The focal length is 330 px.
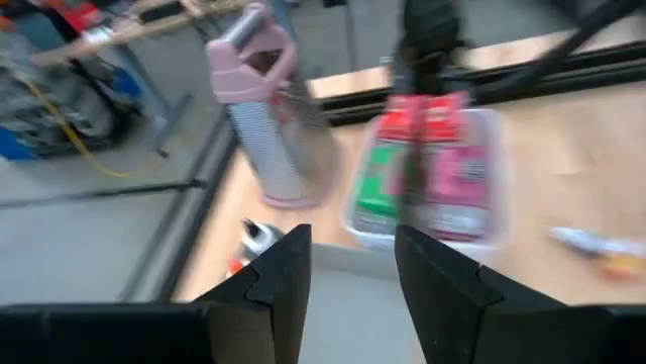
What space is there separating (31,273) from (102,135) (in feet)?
3.811

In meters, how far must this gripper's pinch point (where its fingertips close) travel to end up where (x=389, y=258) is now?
0.238

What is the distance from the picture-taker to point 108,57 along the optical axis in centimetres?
292.6

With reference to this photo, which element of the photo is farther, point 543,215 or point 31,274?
point 31,274

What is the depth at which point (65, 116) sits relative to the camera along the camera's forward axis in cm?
245.6

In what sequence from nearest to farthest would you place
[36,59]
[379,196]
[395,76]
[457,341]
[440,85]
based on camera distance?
[457,341] → [379,196] → [440,85] → [395,76] → [36,59]

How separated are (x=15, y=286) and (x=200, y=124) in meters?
1.513

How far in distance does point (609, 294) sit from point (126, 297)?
1858mm

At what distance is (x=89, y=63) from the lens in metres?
2.550

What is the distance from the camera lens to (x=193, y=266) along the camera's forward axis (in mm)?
464

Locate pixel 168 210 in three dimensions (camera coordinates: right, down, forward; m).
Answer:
(-0.956, 0.157, 1.973)

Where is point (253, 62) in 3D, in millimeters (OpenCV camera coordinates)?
(-83, -141, 376)

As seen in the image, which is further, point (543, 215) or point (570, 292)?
point (543, 215)

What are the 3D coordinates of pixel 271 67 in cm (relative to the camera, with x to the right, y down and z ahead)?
(-6.6, -14.2, 39.5)

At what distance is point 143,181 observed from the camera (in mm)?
2258

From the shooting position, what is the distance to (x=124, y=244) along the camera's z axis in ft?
6.146

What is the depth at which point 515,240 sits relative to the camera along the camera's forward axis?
0.366 m

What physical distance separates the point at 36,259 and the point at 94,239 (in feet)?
1.238

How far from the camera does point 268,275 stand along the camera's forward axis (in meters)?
0.070

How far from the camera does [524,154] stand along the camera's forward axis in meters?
0.443

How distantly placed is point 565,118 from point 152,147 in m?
2.704

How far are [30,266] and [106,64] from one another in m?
1.749

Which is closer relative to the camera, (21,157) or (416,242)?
(416,242)

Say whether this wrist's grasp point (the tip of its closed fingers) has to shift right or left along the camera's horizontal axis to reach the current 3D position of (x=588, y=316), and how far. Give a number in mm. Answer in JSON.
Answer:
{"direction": "right", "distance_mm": 20}

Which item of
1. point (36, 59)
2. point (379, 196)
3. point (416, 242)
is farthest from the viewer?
point (36, 59)

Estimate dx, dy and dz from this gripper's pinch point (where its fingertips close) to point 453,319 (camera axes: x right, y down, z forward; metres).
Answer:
(0.017, 0.009, -0.042)

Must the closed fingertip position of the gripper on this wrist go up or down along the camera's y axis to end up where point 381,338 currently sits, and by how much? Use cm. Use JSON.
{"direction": "down", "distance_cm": 13.7}
